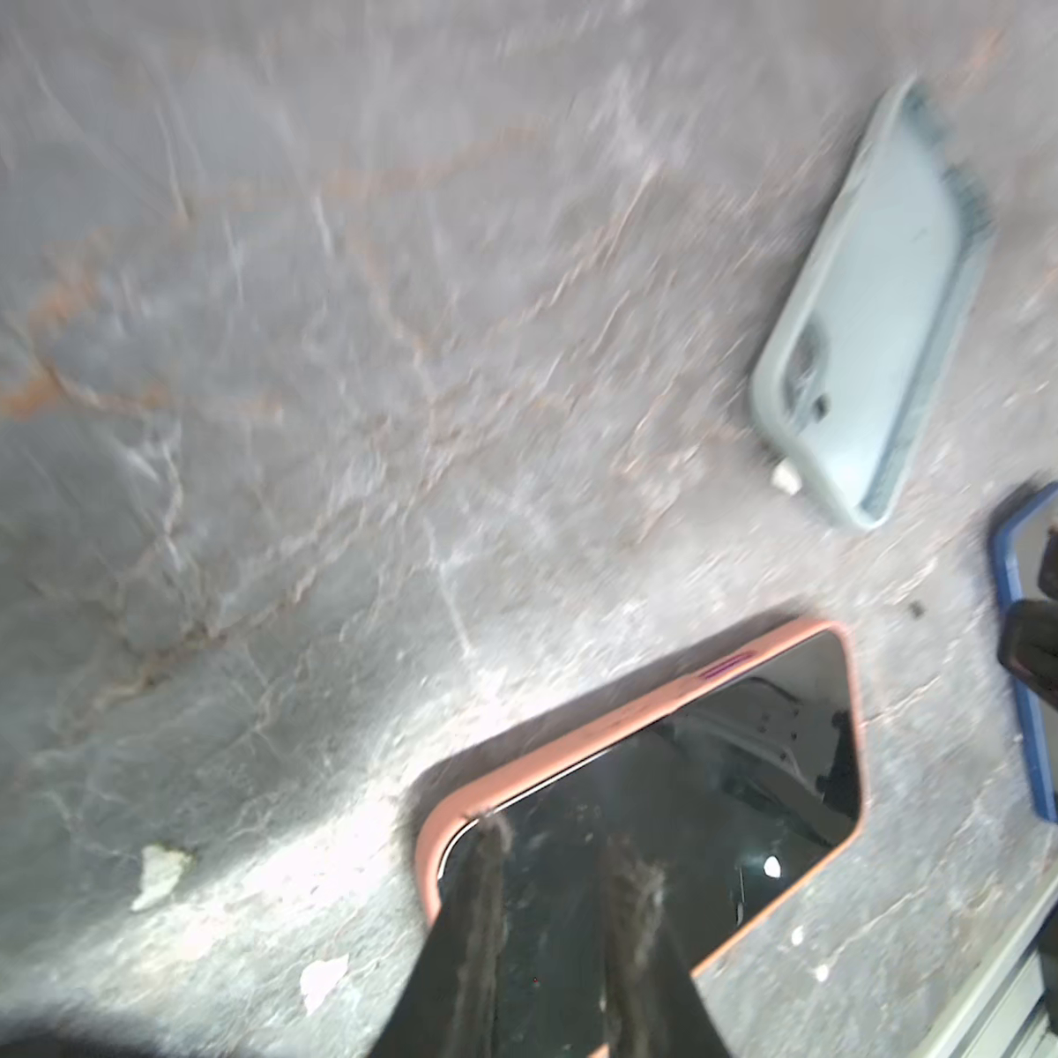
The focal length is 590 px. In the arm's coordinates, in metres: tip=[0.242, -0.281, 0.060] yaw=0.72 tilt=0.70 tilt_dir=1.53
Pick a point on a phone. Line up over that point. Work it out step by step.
Phone: at (680, 805)
Spot straight below the gripper: (438, 758)
Gap right in the picture ≈ 0.065 m
Gap up in the picture ≈ -0.021 m
Picture right, in the arm's axes = (cos(yaw), sin(yaw)) = (cos(0.72), sin(0.72)) = (0.752, 0.659)
Picture up, in the arm's axes = (-sin(yaw), cos(yaw)) = (-0.659, 0.752)
Move = gap right × picture right + gap up × picture up = 0.065 × (0.752, 0.659) + (-0.021) × (-0.659, 0.752) = (0.063, 0.027) m
Goal = tip + move = (0.242, -0.281) + (0.063, 0.027) = (0.305, -0.254) m
Length of the move = √(0.063² + 0.027²) = 0.069 m
Already lined up (within 0.02 m)? 0.069 ≥ 0.02, so no
